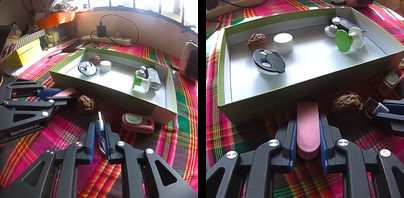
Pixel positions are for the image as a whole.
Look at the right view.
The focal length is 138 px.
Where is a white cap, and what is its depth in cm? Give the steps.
Pixel: (283, 43)
Endpoints: (273, 44), (293, 43)
Span in pixels = √((293 - 273)² + (44 - 43)²) = 20 px
True span ≈ 2.6 cm
Distance from the camera = focal length · true span / span in pixels = 138 · 2.6 / 20 = 17.9 cm
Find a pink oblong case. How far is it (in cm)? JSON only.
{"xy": [307, 130], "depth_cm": 9.8}
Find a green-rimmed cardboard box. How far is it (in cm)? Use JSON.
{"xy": [266, 105], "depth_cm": 11.4}
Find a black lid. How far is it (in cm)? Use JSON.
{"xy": [268, 61], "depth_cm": 15.3}
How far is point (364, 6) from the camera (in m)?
0.346
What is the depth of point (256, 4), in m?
0.342
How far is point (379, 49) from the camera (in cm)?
21.0
